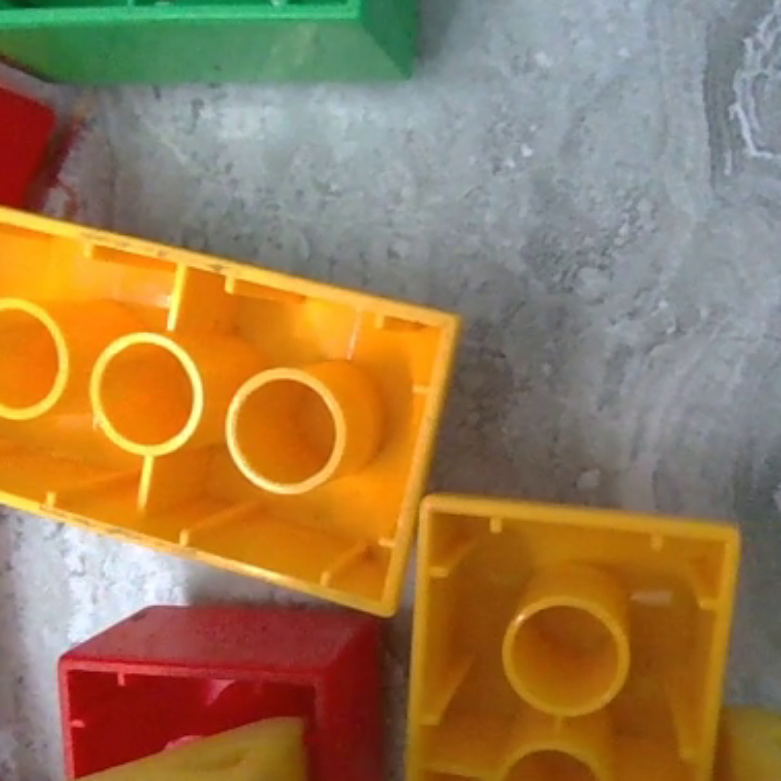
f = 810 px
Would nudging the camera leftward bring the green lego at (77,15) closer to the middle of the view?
yes
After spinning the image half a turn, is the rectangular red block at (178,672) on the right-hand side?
yes
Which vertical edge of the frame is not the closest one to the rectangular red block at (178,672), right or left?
right
